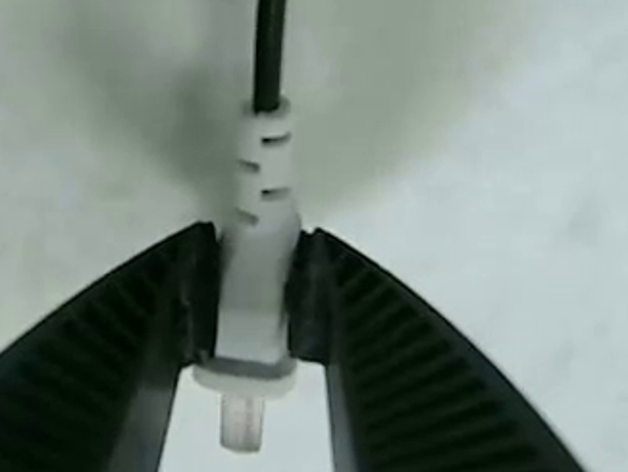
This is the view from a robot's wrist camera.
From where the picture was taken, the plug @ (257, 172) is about 11.7 cm away.
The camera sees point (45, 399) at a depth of 9.5 cm.
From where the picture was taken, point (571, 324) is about 14.4 cm away.
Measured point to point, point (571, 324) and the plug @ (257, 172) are 5.9 cm apart.
